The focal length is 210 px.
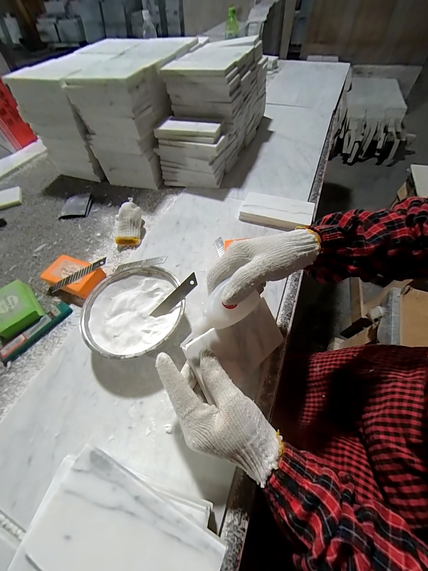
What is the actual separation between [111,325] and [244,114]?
66.2 cm

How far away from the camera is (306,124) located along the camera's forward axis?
71.8 centimetres

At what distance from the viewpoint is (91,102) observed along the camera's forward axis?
460mm

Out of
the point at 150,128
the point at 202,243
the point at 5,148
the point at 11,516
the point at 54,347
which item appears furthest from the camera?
the point at 5,148

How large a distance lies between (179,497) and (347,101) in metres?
2.95

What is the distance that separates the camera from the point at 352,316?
1080 millimetres

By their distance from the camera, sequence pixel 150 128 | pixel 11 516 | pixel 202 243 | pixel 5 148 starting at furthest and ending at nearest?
pixel 5 148 > pixel 150 128 > pixel 202 243 > pixel 11 516

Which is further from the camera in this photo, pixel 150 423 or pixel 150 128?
pixel 150 128

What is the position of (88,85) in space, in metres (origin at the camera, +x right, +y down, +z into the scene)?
(-0.257, -0.409, 0.435)

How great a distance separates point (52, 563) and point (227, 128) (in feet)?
2.35

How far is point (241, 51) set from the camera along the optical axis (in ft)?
1.98

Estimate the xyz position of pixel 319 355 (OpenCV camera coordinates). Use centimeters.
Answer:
(26.9, 17.8, 54.0)

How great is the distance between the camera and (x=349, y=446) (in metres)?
0.36

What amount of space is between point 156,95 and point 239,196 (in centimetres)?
30.4

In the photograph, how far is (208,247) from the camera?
0.44 metres

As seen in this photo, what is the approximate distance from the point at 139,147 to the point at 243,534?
69.0 centimetres

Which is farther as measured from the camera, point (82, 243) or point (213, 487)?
point (82, 243)

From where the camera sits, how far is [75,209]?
539 mm

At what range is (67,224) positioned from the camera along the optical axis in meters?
0.53

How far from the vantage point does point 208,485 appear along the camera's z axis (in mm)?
239

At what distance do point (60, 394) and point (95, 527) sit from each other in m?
0.18

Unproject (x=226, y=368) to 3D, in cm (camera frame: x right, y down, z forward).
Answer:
(1.5, 10.1, 25.9)

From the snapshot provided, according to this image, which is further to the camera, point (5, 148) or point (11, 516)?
point (5, 148)
